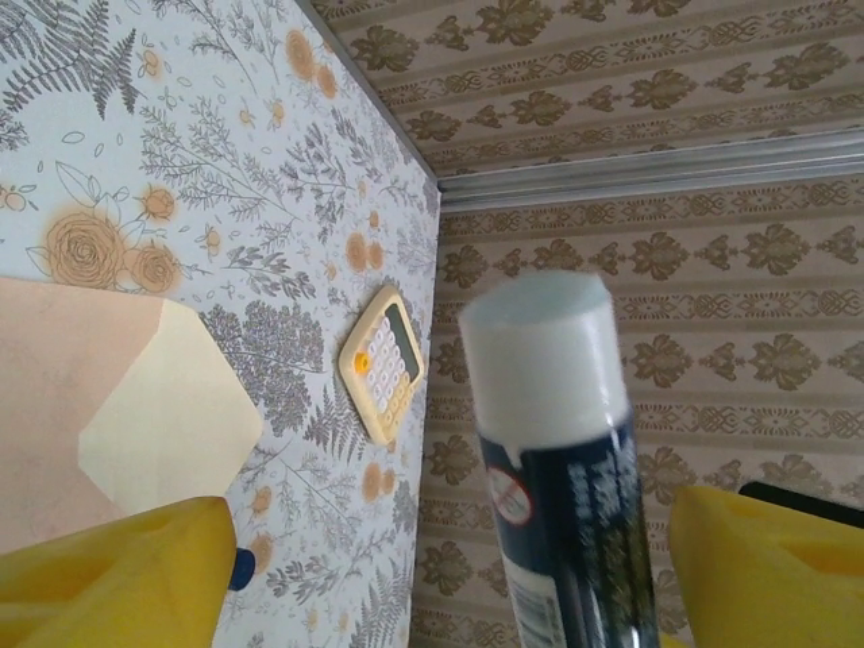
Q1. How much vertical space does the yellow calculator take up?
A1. approximately 2.5 centimeters

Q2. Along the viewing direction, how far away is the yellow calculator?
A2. approximately 52.1 centimeters

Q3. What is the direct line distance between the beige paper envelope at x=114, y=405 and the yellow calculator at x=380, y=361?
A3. approximately 26.9 centimeters

